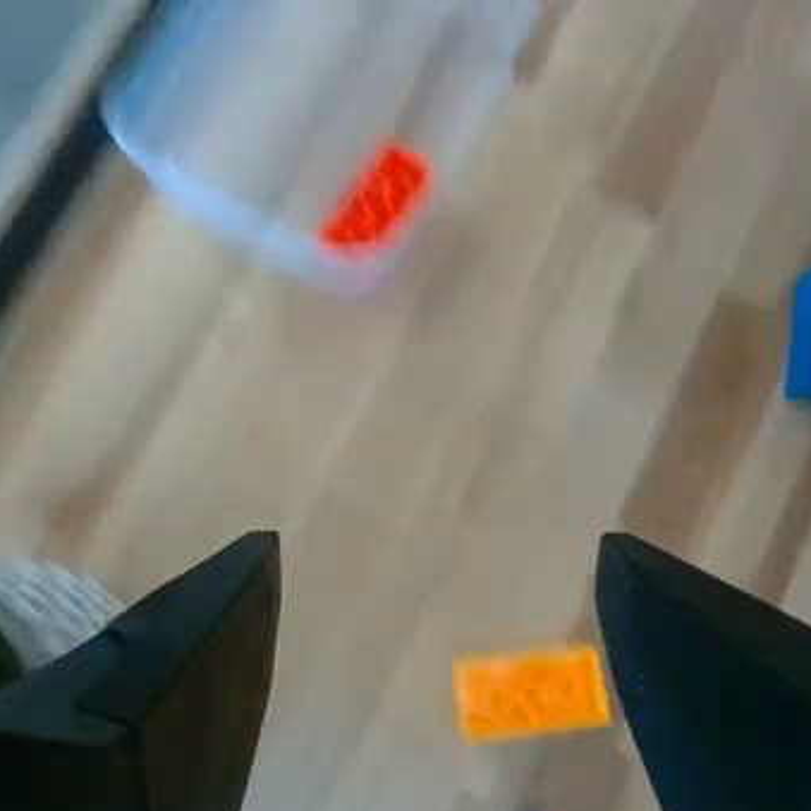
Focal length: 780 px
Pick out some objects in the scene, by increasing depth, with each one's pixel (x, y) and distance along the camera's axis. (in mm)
orange block: [510, 697], 336 mm
orange block: [393, 185], 373 mm
clear plastic container: [261, 120], 402 mm

